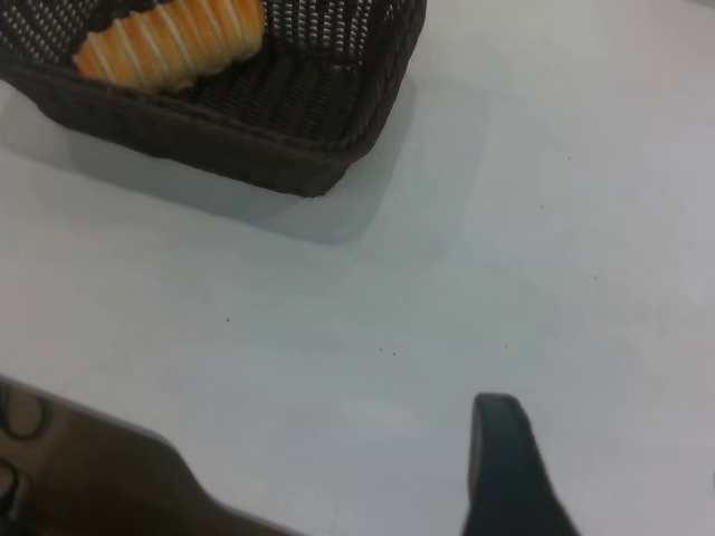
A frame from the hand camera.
### Does the camera see the spot at pixel (353,32) from a shorter distance than the spot at pixel (273,508)?
No.

### Compute the depth of the spot at pixel (270,85) in camera coordinates. Don't use digits.
Fifty-six centimetres.

### Work out how far the spot at pixel (208,463) is from the camera's viewpoint. Don't use digits.
Forty-two centimetres.

### Looking at this photo, is the spot at pixel (29,198) farther from the camera than the spot at pixel (503,49)?
No.

